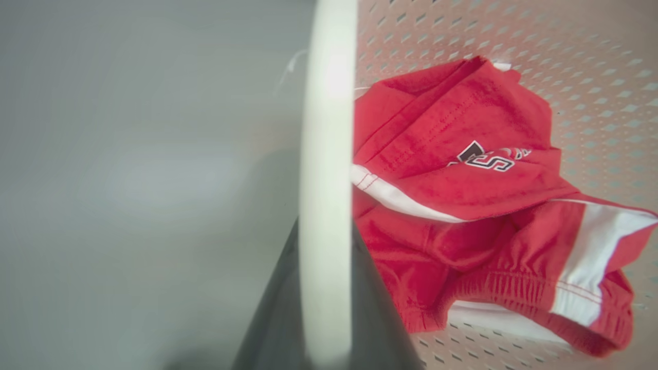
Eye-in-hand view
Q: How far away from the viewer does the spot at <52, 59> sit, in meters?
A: 0.213 m
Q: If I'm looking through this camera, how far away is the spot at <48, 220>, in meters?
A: 0.213 m
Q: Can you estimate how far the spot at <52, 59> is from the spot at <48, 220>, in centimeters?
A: 14.6 cm
